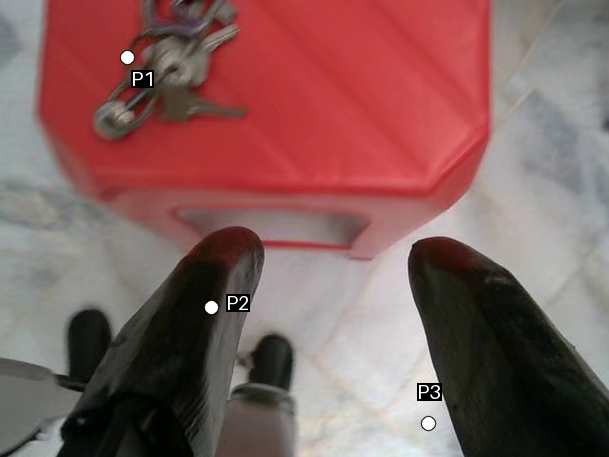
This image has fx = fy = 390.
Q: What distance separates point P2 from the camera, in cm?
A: 6.4 centimetres
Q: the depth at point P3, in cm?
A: 61.3 centimetres
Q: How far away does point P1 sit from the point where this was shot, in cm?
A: 20.4 centimetres
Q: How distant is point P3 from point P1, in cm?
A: 64.9 centimetres
